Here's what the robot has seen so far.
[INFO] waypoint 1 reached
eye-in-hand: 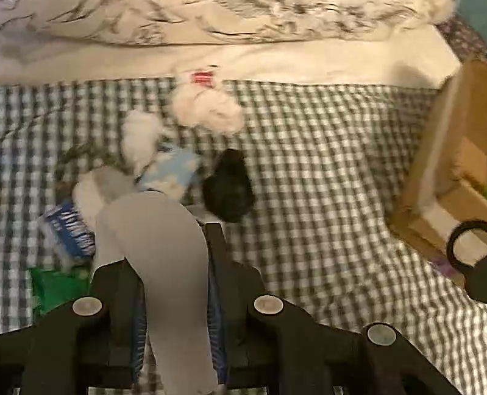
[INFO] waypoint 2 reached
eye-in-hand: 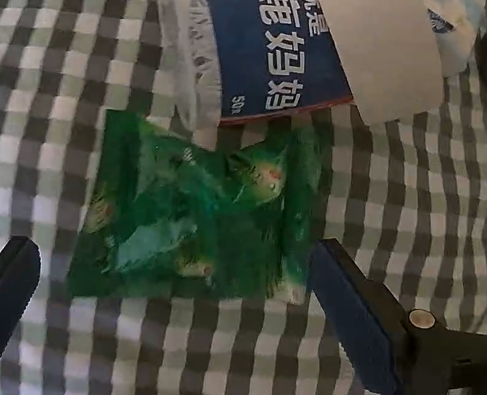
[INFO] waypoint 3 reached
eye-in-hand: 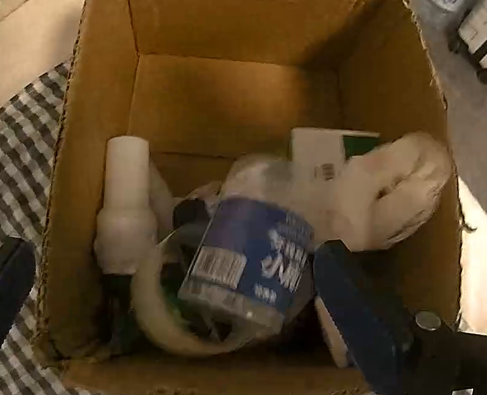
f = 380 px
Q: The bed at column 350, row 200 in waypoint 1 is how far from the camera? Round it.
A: 45 centimeters from the camera.
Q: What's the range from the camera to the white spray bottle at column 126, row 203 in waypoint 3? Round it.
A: It's roughly 24 centimeters from the lens.
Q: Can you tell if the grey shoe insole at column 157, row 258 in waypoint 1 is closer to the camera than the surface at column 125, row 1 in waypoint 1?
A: Yes
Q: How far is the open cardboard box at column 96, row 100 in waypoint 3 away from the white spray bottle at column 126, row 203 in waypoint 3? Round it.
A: Straight line: 7 centimeters.
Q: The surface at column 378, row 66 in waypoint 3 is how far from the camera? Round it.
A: The surface at column 378, row 66 in waypoint 3 sits about 26 centimeters away.
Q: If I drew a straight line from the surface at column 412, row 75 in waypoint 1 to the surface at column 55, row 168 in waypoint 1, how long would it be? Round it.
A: It comes to 57 centimeters.
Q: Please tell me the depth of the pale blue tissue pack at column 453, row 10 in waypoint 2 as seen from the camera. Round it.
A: It's 14 centimeters away.
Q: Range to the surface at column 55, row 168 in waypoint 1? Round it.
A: 36 centimeters or so.
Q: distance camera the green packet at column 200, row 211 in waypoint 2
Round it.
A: Its depth is about 11 centimeters.
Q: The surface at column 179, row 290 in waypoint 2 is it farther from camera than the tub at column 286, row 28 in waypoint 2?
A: Yes
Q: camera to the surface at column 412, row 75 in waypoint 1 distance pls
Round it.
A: 58 centimeters, roughly.
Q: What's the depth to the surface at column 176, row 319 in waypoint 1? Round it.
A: Somewhere near 11 centimeters.
